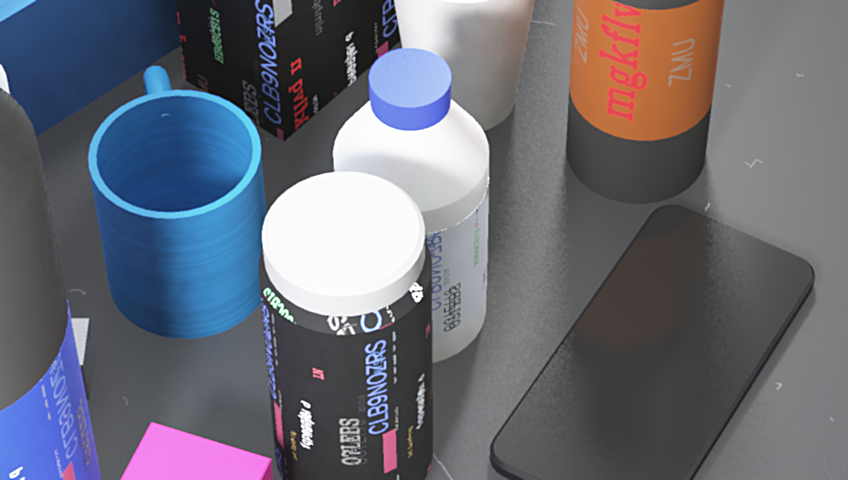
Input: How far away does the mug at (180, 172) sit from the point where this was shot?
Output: The depth at the mug at (180, 172) is 1019 millimeters.
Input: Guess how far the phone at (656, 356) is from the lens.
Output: The photo places the phone at (656, 356) at a depth of 983 millimeters.
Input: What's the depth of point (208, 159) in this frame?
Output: Point (208, 159) appears at a camera distance of 1011 millimeters.
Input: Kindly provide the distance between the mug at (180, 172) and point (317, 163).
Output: The mug at (180, 172) and point (317, 163) are 69 millimeters apart.
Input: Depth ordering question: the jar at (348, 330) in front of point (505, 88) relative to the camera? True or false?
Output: true
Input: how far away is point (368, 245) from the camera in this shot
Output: The distance from the camera to point (368, 245) comes out to 851 millimeters.
